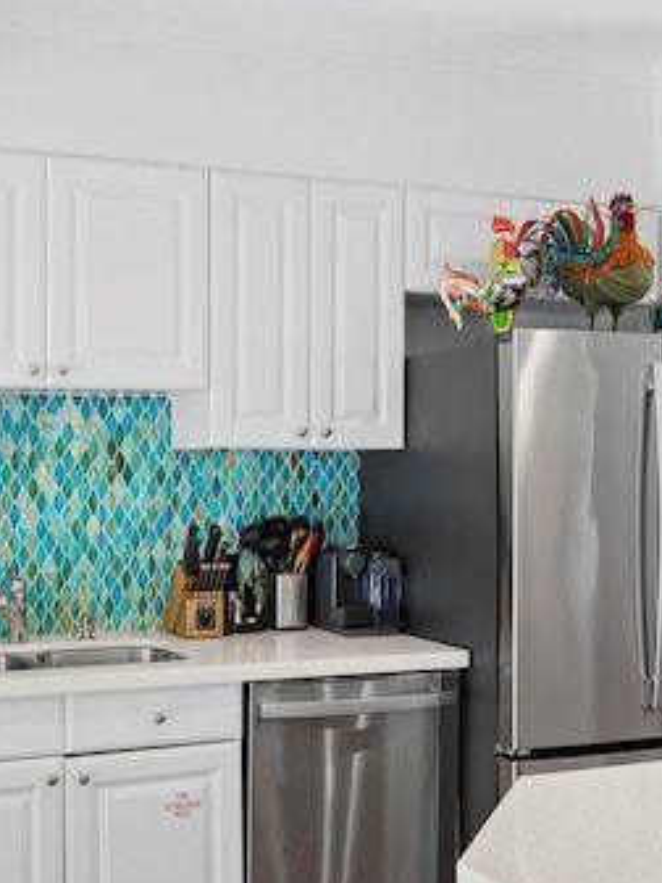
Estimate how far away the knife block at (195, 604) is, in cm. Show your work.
Endpoints: (179, 561), (179, 637)
Physical span ≈ 20.8 cm
Apparent span = 637 - 561 = 76 px
Focal length ≈ 1360 px
Depth = focal length · physical span / apparent span = 1360 · 20.8 / 76 = 372.2 cm
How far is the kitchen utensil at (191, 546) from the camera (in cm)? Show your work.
Endpoints: (193, 522), (189, 577)
Physical span ≈ 15.5 cm
Apparent span = √((193 - 189)² + (577 - 522)²) = 55 px
Depth = focal length · physical span / apparent span = 1360 · 15.5 / 55 = 383.3 cm
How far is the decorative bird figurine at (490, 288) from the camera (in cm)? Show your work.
Endpoints: (495, 215), (495, 332)
Physical span ≈ 30.1 cm
Apparent span = 332 - 215 = 117 px
Depth = focal length · physical span / apparent span = 1360 · 30.1 / 117 = 349.9 cm
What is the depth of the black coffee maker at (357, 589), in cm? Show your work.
Endpoints: (311, 589), (403, 589)
Physical span ≈ 25.5 cm
Apparent span = 403 - 311 = 92 px
Depth = focal length · physical span / apparent span = 1360 · 25.5 / 92 = 377.0 cm
